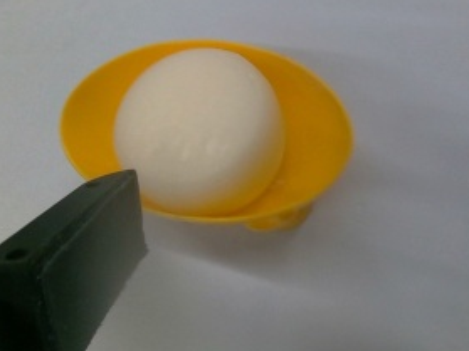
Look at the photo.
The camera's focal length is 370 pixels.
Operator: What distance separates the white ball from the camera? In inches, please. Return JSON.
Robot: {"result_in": 5.2}
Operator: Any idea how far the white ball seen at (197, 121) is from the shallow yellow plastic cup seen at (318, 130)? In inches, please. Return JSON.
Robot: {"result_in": 1.9}
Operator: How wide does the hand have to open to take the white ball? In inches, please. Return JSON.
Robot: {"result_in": 2.6}
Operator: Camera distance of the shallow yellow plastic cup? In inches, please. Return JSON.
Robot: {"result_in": 5.8}
